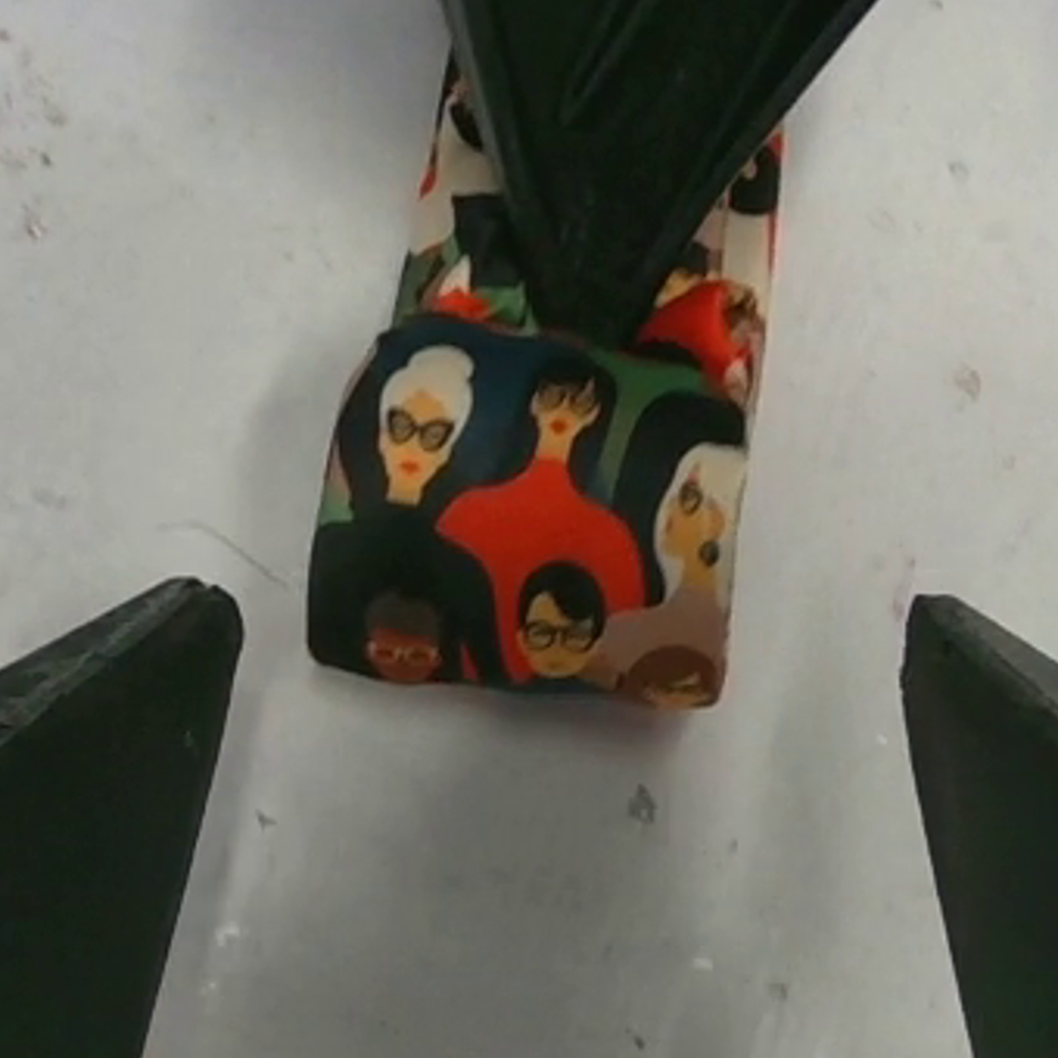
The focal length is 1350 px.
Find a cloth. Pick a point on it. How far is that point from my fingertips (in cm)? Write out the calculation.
Where the fingertips would meet: at (559, 618), depth ≈ 14.9 cm
Cloth: at (527, 533), depth ≈ 15.6 cm
Forward = object depth - fingertip depth = 15.6 - 14.9 = 0.7 cm
Right of the fingertips ≈ -0.4 cm
Down from the fingertips ≈ -0.9 cm
Total distance = sqrt(forward^2 + right^2 + down^2) = sqrt(0.7^2 + (-0.4)^2 + (-0.9)^2) = 1.2 cm
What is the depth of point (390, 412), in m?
0.158
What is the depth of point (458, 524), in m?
0.156
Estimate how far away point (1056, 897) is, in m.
0.098
